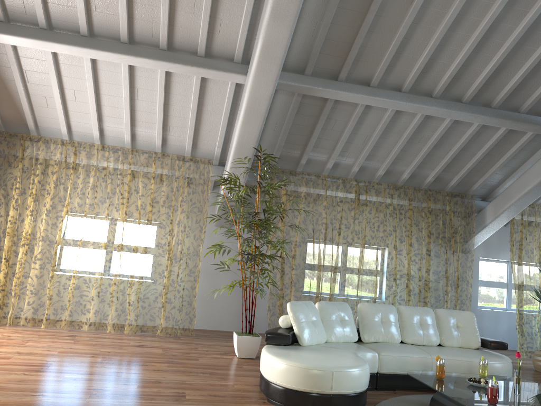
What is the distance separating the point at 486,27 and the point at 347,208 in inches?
315

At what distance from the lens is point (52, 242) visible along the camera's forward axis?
554 inches

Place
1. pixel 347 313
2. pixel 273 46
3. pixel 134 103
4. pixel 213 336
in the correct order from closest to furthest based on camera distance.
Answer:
pixel 273 46
pixel 347 313
pixel 134 103
pixel 213 336

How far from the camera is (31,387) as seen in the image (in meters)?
3.66

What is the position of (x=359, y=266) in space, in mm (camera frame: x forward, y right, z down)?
(20663, 3926, 2808)

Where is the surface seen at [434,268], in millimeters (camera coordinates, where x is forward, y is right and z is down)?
(12476, 4354, 1737)

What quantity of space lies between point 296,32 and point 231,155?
1.77m

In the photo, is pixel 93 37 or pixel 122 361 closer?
pixel 122 361

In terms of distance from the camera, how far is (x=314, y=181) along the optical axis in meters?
12.8

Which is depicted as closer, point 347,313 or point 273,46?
point 273,46

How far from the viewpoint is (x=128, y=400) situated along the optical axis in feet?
11.7

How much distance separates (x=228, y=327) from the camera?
7.54m

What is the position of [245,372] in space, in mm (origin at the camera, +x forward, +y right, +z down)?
(4829, -259, 1745)

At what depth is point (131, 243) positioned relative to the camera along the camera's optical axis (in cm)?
1377

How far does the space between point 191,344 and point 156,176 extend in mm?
8699

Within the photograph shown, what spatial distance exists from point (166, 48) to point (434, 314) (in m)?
4.33

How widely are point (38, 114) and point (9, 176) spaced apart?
32.5 ft

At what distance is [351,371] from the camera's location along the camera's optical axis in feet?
12.3

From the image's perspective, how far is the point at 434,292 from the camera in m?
12.4

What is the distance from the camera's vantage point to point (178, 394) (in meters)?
3.85

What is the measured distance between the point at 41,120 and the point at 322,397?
17.0 ft

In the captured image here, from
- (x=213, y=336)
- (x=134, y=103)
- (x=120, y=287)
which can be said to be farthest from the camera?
(x=120, y=287)

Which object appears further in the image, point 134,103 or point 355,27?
point 134,103
